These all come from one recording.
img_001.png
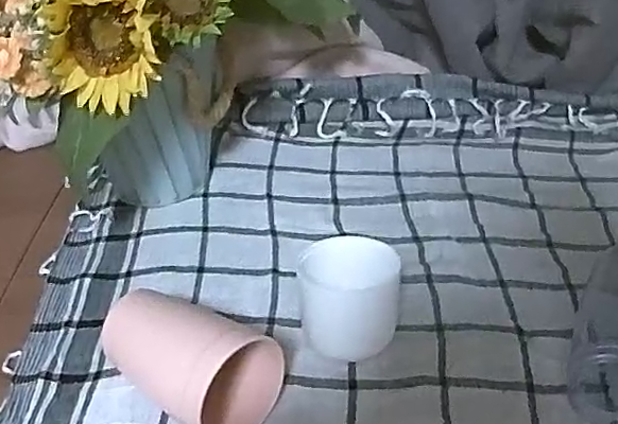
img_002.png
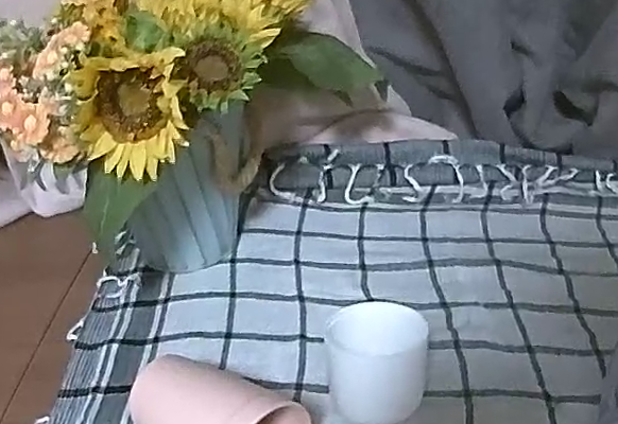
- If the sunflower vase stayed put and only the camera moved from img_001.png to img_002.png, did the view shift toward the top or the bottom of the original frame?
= the top
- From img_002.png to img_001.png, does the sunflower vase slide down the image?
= no
